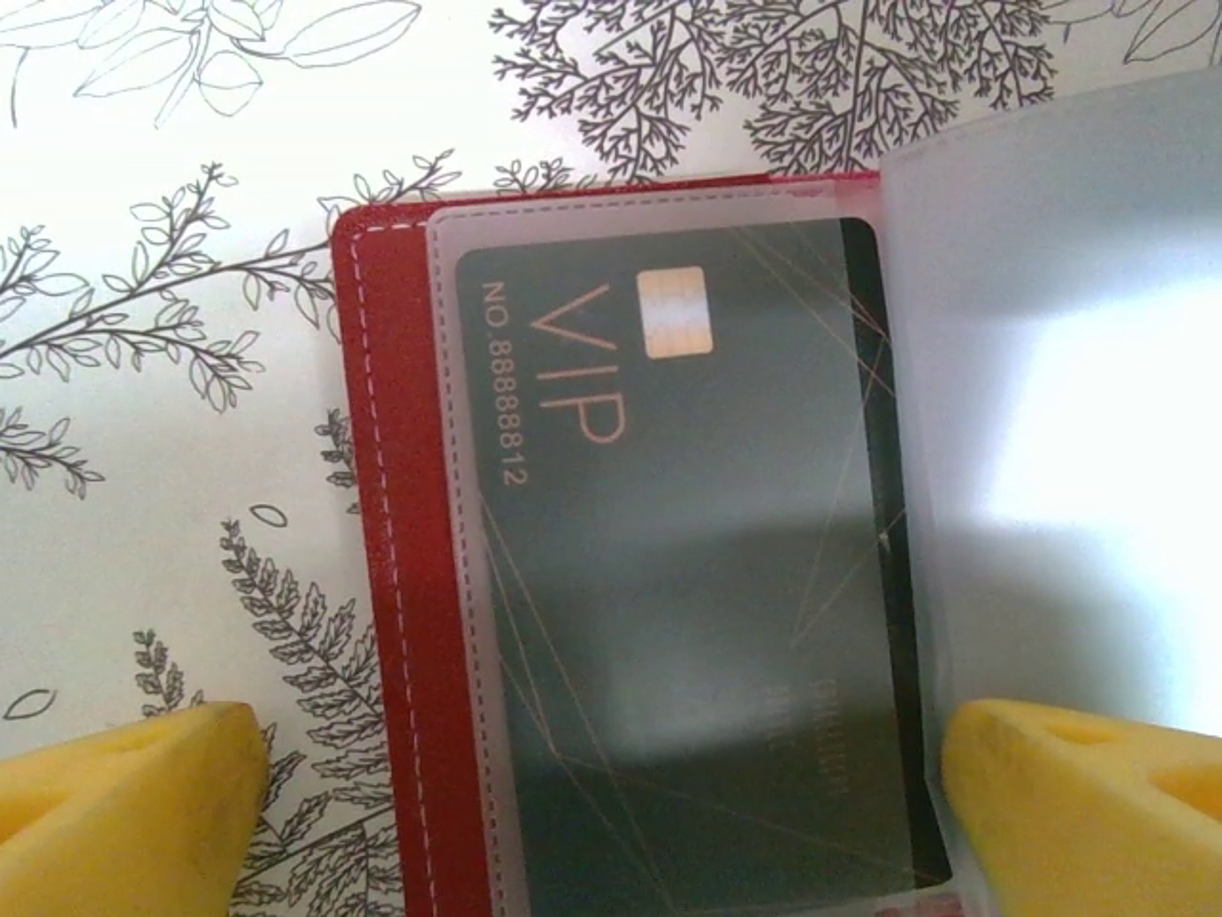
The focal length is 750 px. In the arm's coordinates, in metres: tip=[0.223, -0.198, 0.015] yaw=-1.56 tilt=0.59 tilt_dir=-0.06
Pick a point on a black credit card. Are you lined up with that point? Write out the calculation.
Black credit card: at (707, 574)
Where the gripper would land: (631, 732)
Offset right in the picture ≈ 0.009 m
Offset up in the picture ≈ 0.020 m
Picture right, in the arm's axes = (cos(yaw), sin(yaw)) = (cos(-1.56), sin(-1.56)) = (0.011, -1.000)
Picture up, in the arm's axes = (-sin(yaw), cos(yaw)) = (1.000, 0.011)
Move = offset right · picture right + offset up · picture up = 0.009 · (0.011, -1.000) + 0.020 · (1.000, 0.011) = (0.020, -0.009) m
Goal = tip + move = (0.223, -0.198) + (0.020, -0.009) = (0.243, -0.207) m
Length of the move = √(0.020² + (-0.009)²) = 0.022 m
Lined up (within 0.02 m)? 0.022 ≥ 0.02, so no
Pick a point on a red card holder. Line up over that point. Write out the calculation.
Red card holder: at (392, 574)
Where the gripper would land: (631, 732)
Offset right in the picture ≈ -0.030 m
Offset up in the picture ≈ 0.020 m
Picture right, in the arm's axes = (cos(yaw), sin(yaw)) = (cos(-1.56), sin(-1.56)) = (0.011, -1.000)
Picture up, in the arm's axes = (-sin(yaw), cos(yaw)) = (1.000, 0.011)
Move = offset right · picture right + offset up · picture up = -0.030 · (0.011, -1.000) + 0.020 · (1.000, 0.011) = (0.020, 0.030) m
Goal = tip + move = (0.223, -0.198) + (0.020, 0.030) = (0.243, -0.168) m
Length of the move = √(0.020² + 0.030²) = 0.036 m
Lined up already (within 0.02 m)? 0.036 ≥ 0.02, so no
